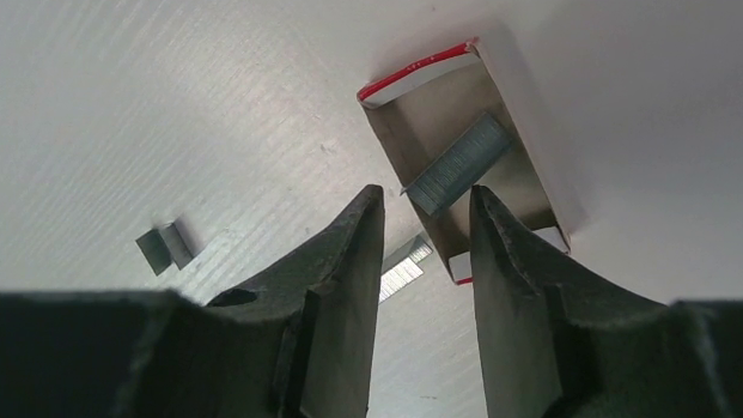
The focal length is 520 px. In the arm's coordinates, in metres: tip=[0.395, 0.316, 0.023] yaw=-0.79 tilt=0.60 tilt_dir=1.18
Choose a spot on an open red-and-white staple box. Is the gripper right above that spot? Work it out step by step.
Open red-and-white staple box: pixel (399, 129)
Going straight down, the gripper lands at: (427, 191)
Error right in the picture ≈ -0.011 m
Error up in the picture ≈ 0.015 m
Picture right, in the arm's axes = (cos(yaw), sin(yaw)) = (cos(-0.79), sin(-0.79)) = (0.704, -0.710)
Picture up, in the arm's axes = (-sin(yaw), cos(yaw)) = (0.710, 0.704)
Move = error right × picture right + error up × picture up = -0.011 × (0.704, -0.710) + 0.015 × (0.710, 0.704) = (0.003, 0.018) m
Goal = tip + move = (0.395, 0.316) + (0.003, 0.018) = (0.398, 0.334) m
Distance to move = √(0.003² + 0.018²) = 0.018 m
Lined up (within 0.02 m)? 0.018 < 0.02, so yes
